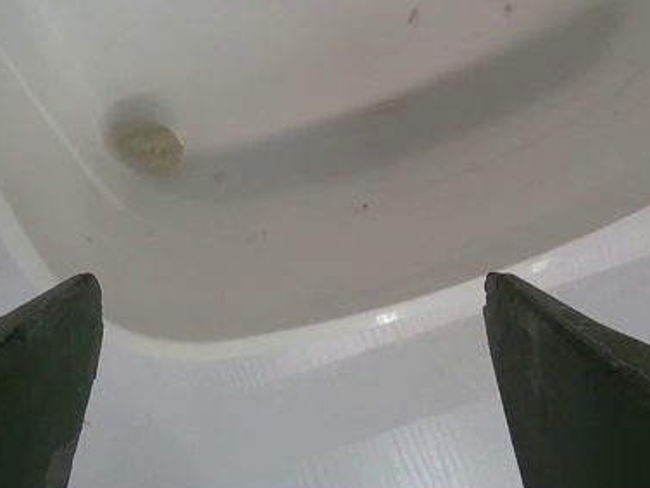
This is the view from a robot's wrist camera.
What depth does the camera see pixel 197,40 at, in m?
Approx. 0.259 meters
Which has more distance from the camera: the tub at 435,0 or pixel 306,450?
Pixel 306,450
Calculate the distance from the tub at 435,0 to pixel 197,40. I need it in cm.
Approx. 9.6 centimeters
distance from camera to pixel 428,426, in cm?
Approx. 34.5 centimeters
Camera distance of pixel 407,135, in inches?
Approx. 11.1 inches
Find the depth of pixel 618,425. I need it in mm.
Approx. 91 millimeters
